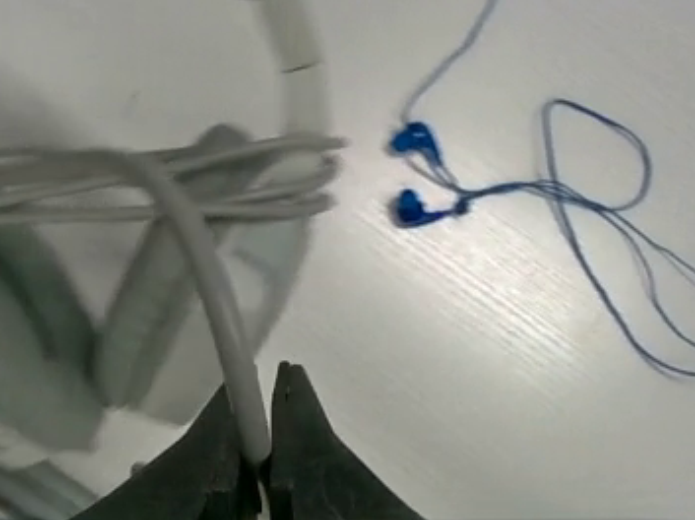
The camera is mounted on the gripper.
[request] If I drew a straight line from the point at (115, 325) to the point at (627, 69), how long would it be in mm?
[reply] 366 mm
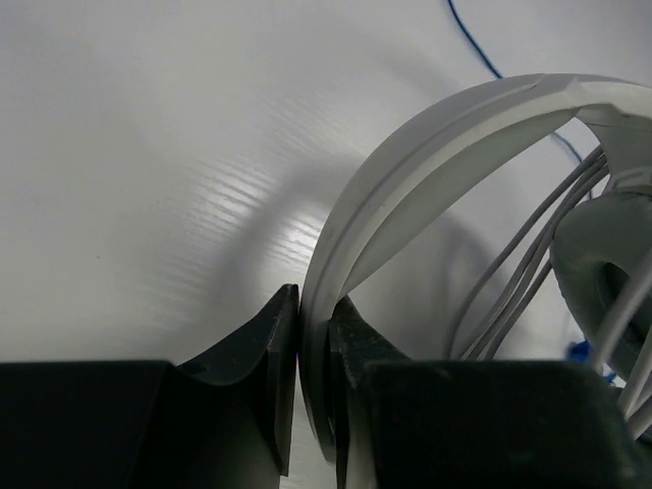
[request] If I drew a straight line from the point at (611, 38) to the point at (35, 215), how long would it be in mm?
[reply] 439 mm
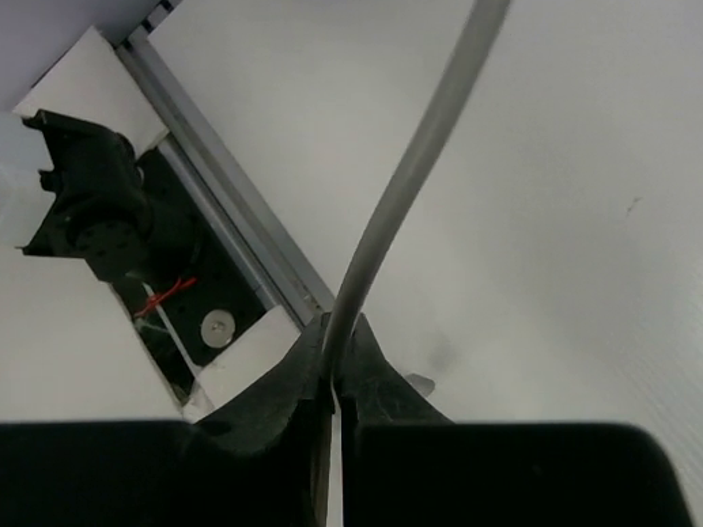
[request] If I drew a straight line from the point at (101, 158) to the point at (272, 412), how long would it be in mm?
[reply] 306 mm
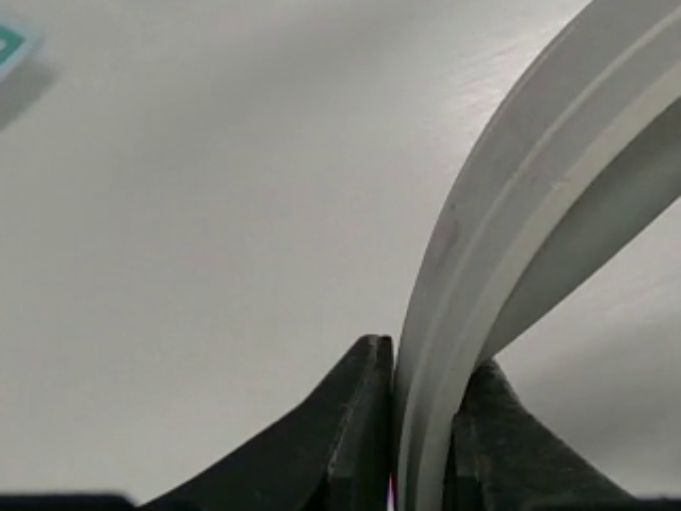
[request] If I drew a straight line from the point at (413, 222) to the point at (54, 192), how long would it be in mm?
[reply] 156 mm
